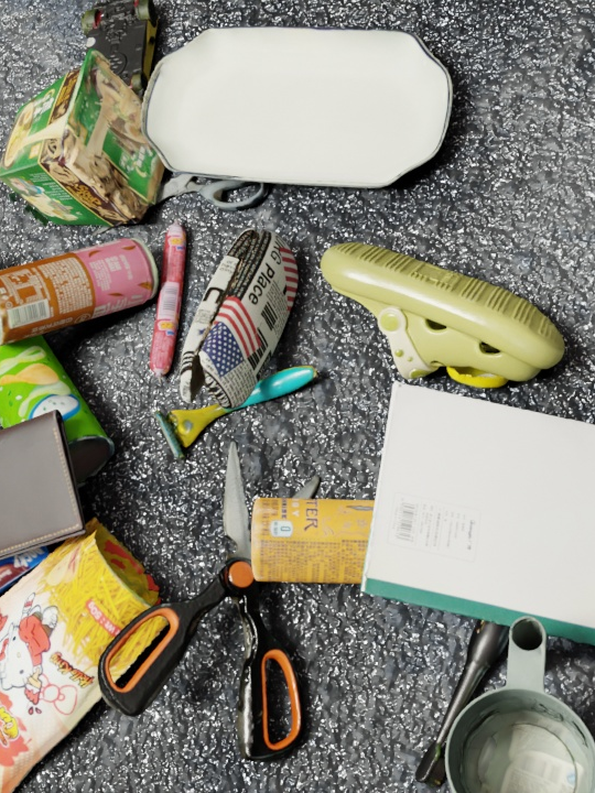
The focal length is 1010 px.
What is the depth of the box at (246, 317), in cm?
78.5
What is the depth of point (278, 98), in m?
0.853
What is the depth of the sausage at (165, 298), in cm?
85.9
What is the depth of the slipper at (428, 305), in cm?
75.6
